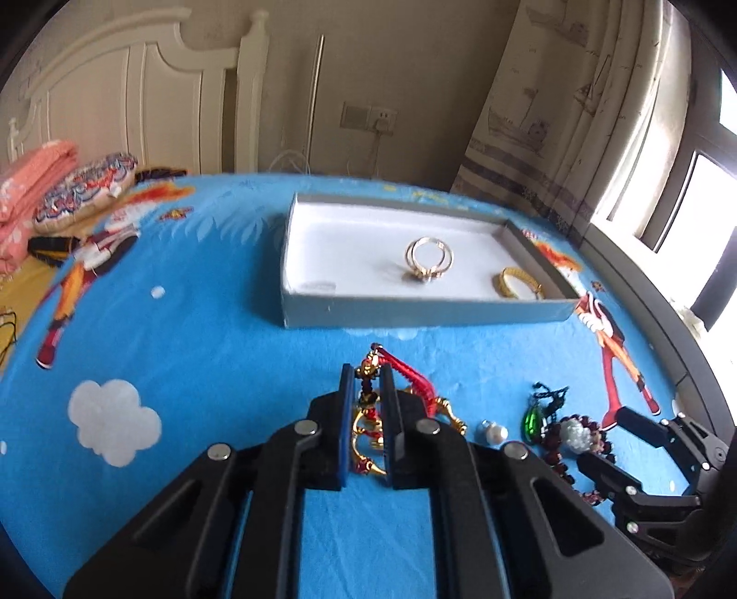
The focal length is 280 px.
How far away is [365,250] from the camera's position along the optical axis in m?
0.28

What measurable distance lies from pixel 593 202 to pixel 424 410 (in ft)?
1.82

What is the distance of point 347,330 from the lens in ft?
0.67

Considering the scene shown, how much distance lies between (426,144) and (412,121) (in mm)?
95

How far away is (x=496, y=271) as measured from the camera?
11.71 inches

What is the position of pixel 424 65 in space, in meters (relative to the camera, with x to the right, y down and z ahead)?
(0.177, -0.745, 0.642)

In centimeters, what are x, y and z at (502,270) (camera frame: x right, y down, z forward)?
(15.5, -3.8, 30.0)

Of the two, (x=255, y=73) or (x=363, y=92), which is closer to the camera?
(x=255, y=73)

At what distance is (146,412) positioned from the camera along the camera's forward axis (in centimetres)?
12.5

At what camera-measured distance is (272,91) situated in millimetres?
658

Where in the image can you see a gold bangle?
(518, 284)

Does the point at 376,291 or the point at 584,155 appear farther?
the point at 584,155

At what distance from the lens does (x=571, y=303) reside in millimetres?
235

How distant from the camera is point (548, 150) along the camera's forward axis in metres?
0.53

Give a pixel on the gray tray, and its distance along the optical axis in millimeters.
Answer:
[415, 314], 202 millimeters

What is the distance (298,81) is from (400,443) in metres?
0.94

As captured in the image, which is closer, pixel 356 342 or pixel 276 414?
pixel 276 414

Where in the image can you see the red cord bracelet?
(410, 373)

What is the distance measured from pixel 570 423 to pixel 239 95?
0.97 m

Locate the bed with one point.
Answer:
(184,350)

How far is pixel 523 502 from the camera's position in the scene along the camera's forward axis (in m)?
0.04
